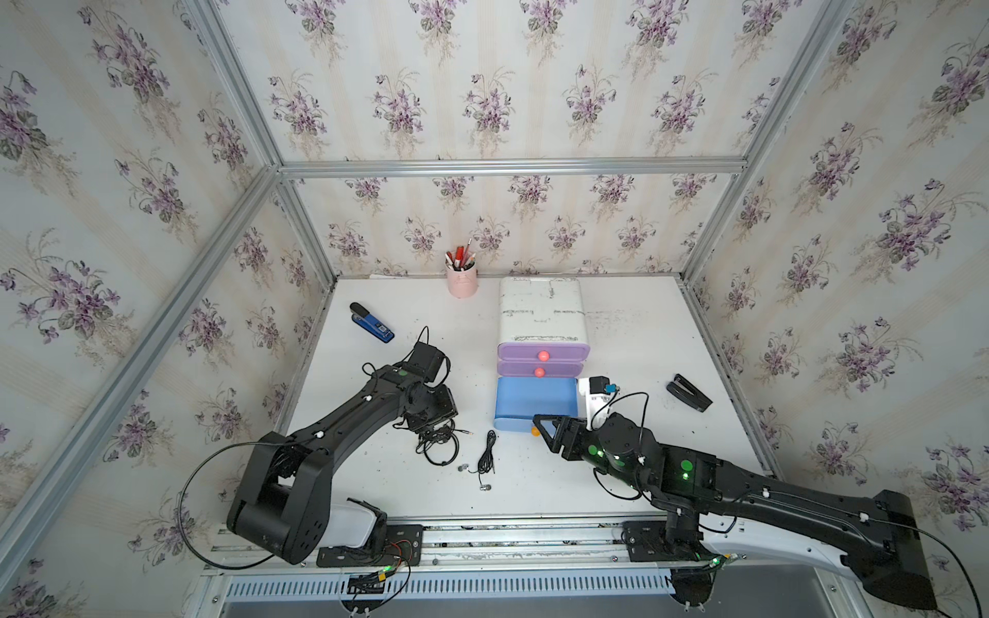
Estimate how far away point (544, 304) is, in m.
0.86
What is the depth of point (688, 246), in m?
1.20
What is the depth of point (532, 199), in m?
1.07
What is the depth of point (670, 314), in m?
1.16
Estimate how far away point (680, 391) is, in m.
0.94
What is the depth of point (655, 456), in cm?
51.7
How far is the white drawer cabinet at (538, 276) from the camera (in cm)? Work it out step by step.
Physical size ≈ 18.9 cm
Edges: (499, 277), (578, 276)
Apparent size = √((578 − 499)² + (277 − 276)²) = 79 px
Focal length ≈ 380 px
Depth = focal length × physical size ÷ apparent size = 380 × 18.9 ÷ 79 = 90.9 cm
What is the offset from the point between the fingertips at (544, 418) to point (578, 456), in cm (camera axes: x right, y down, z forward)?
4.8, 3.9, -8.3
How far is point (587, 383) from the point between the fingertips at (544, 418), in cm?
11.9
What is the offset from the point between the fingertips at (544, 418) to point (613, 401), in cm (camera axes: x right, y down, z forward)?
10.4, -5.3, -8.9
